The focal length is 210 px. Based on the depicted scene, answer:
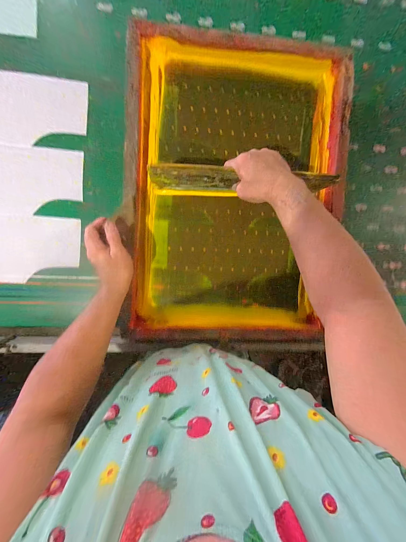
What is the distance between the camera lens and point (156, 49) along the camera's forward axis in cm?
47.9

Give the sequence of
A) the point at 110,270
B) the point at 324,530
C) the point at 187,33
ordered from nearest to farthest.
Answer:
the point at 324,530
the point at 110,270
the point at 187,33

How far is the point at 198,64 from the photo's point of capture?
501 mm

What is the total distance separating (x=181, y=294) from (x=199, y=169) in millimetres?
288

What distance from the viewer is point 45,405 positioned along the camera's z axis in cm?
29.4

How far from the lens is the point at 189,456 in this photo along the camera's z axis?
208 millimetres

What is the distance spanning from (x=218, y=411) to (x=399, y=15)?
0.99 m

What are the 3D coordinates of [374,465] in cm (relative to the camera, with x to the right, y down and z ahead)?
(12.7, 14.4, 15.4)

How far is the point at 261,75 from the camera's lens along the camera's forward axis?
20.43 inches

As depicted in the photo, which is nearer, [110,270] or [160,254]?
[110,270]

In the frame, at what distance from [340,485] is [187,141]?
2.002ft

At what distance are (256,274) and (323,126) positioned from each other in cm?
41.1

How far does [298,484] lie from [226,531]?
0.06 metres

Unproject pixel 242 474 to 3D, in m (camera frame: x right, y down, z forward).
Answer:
(0.034, 0.174, 0.179)

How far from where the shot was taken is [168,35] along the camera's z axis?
0.47m

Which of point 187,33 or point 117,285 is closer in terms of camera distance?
point 117,285

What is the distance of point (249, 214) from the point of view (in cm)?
53.2

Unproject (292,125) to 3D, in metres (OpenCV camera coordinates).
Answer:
(0.226, -0.367, 0.529)

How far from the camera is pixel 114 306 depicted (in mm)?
409

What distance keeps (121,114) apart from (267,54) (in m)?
0.39

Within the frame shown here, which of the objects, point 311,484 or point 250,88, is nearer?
point 311,484

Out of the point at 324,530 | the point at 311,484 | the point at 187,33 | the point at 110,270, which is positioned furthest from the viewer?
the point at 187,33

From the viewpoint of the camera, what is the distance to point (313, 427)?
0.20m
